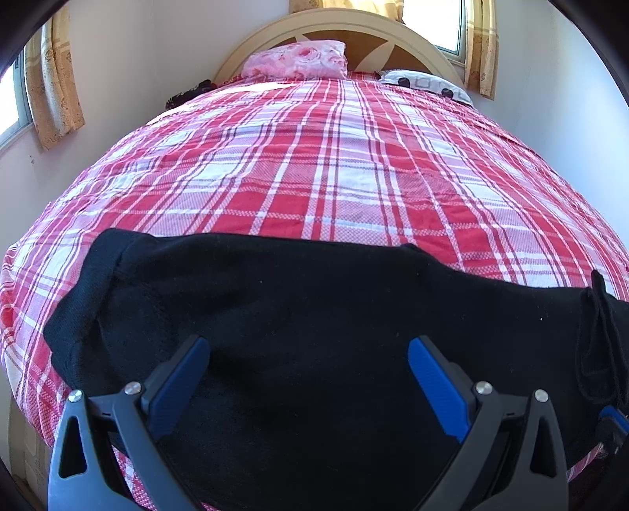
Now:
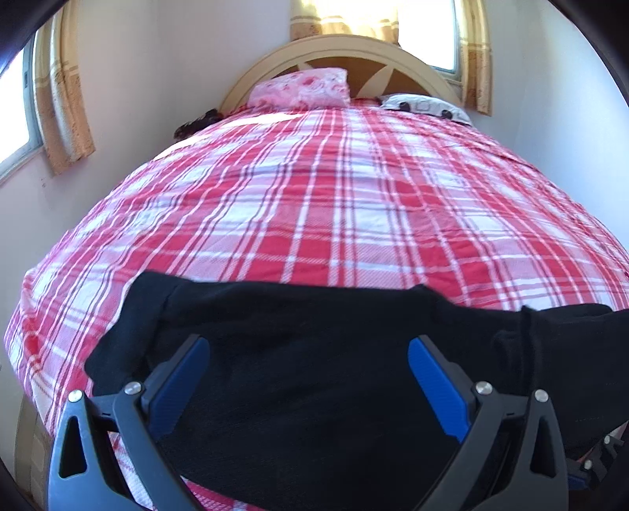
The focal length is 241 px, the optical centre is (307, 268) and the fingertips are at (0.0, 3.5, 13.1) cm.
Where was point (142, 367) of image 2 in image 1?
[93, 330]
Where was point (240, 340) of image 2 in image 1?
[188, 299]
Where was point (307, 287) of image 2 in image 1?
[274, 239]
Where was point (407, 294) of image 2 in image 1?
[392, 252]
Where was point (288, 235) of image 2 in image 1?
[262, 190]
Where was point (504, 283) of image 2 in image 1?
[505, 254]
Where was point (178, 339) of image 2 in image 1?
[130, 300]
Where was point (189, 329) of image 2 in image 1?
[139, 288]
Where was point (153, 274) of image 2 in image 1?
[114, 231]
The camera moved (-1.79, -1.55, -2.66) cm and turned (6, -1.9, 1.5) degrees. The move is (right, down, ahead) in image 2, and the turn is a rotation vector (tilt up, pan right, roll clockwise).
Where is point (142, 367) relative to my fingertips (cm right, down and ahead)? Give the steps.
In image 1: (93, 330)
Lens distortion: too large to triangulate
Estimated depth: about 13.4 cm
Right of the camera: about -12.0 cm
Down from the camera: about 7.2 cm
Offset = (right, down, depth) - fingertips = (-12.0, 7.2, 13.4) - (0.0, 3.5, 13.1) = (-12.0, 3.7, 0.3) cm
Would closing now pinch that exact spot? no
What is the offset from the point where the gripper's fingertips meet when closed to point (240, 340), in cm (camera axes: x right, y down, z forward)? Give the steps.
In image 1: (188, 299)
Lens distortion: too large to triangulate
Estimated depth: about 15.1 cm
Right of the camera: about -4.5 cm
Down from the camera: about 4.9 cm
Offset = (right, down, depth) - fingertips = (-4.5, 4.9, 15.1) - (0.0, 3.5, 13.1) = (-4.5, 1.4, 2.0) cm
Would closing now pinch that exact spot? no
